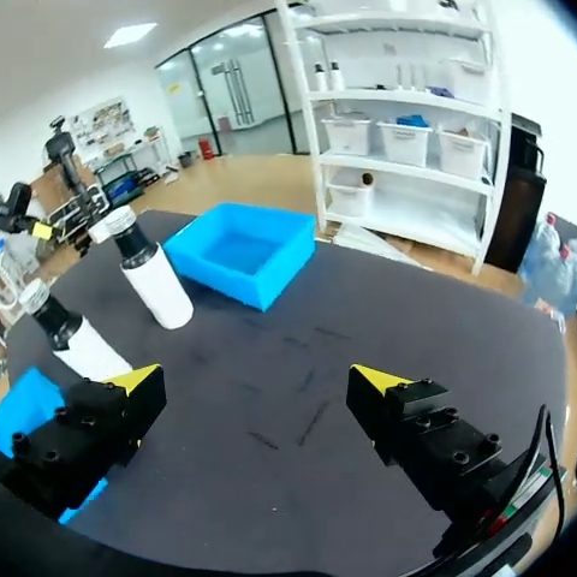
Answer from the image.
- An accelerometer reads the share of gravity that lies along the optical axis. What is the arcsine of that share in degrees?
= 45
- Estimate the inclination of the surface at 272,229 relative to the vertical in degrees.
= 7
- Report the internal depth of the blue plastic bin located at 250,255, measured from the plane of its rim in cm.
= 6.9
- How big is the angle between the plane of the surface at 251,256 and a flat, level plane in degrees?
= 2
